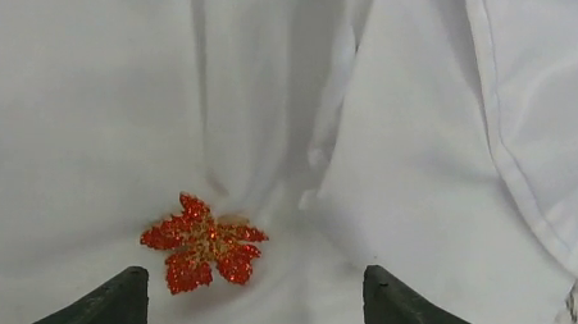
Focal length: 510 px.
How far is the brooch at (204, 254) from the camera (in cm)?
19.3
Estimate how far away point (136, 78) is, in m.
0.172
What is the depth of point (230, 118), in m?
0.178
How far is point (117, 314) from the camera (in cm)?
12.0
